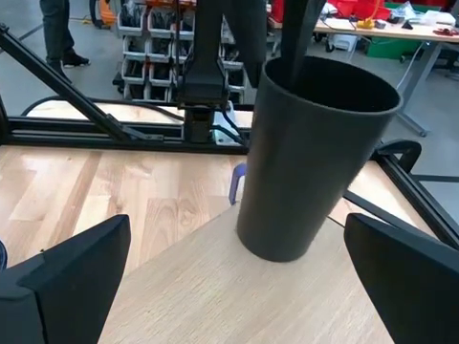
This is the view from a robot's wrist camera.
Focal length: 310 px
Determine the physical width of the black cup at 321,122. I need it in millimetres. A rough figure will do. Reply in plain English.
I'd put it at 65mm.

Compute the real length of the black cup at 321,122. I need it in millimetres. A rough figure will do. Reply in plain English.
140mm end to end.

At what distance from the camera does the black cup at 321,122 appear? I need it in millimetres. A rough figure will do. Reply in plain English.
Roughly 148mm.

